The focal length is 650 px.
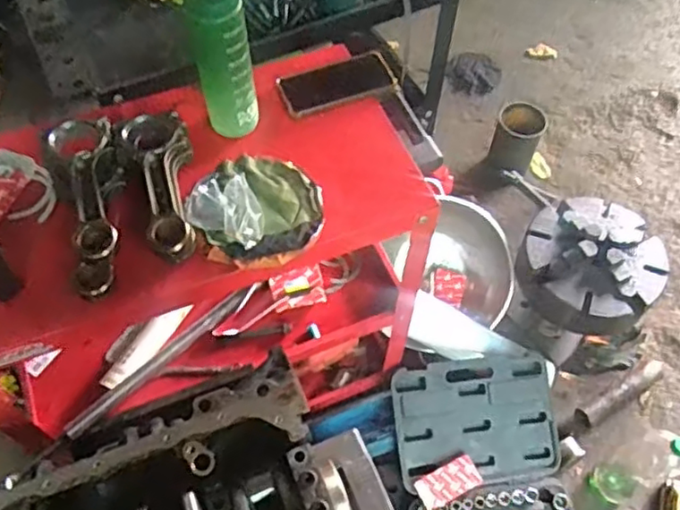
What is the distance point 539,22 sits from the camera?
219.3 centimetres

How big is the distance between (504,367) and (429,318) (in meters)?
0.194

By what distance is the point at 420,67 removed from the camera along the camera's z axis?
1.235 meters

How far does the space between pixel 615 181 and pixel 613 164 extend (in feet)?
0.204

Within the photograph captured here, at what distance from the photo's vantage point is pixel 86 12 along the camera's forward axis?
1.111m

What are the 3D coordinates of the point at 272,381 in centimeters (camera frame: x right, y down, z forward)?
(-8.4, 15.7, 80.8)

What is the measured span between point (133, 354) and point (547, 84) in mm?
1558

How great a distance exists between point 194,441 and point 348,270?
0.525 metres

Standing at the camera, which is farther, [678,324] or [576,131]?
[576,131]

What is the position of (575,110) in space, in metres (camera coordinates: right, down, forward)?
(0.729, -0.447, 1.994)

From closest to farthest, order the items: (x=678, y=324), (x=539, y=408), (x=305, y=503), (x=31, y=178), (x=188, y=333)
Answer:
(x=305, y=503) < (x=31, y=178) < (x=188, y=333) < (x=539, y=408) < (x=678, y=324)

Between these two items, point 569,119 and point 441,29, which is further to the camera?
point 569,119

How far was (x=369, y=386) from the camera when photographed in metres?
1.419

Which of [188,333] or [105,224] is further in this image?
[188,333]

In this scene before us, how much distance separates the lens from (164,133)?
34.48 inches

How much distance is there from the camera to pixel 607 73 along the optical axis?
2.072 meters

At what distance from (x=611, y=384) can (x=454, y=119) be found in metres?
0.904

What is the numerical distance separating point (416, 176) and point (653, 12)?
1.815 metres

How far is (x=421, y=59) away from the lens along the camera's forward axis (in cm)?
121.5

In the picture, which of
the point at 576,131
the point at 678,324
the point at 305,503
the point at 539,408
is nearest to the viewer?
the point at 305,503

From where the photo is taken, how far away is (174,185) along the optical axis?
83.8cm

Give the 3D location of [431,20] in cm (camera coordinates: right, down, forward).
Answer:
(16.7, -42.6, 117.7)

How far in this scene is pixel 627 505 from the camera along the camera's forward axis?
1.348 m
